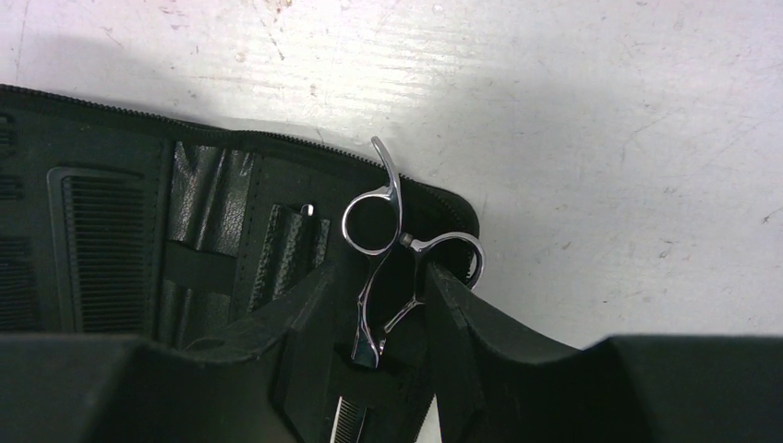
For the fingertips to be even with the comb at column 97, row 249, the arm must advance 1.1 centimeters.
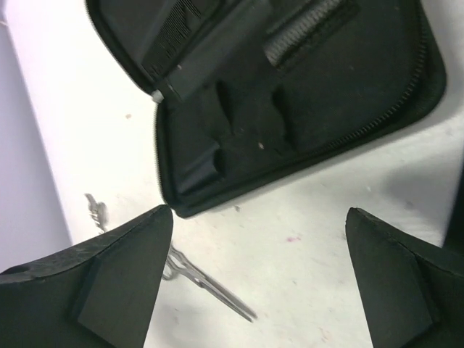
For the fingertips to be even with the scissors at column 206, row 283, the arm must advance 3.1 centimeters.
